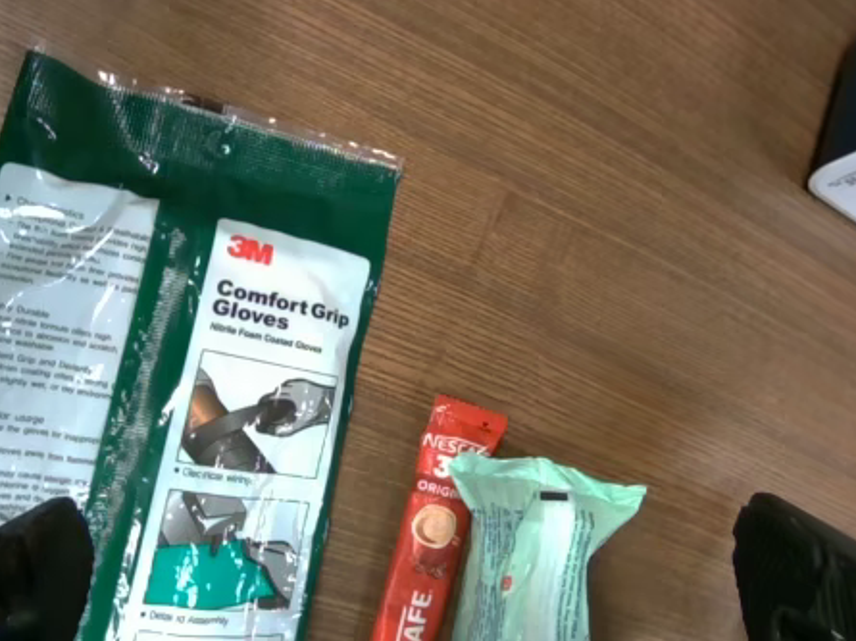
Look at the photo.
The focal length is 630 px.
Moving rightward in the image from the red coffee stick at pixel (x=464, y=426), is the gripper heading away from or toward the green packet at pixel (x=170, y=274)?
away from
If someone pokes the right side of the red coffee stick at pixel (x=464, y=426) from the camera's perspective, does it slide farther or closer with respect to the green packet at pixel (x=170, y=274)?
closer
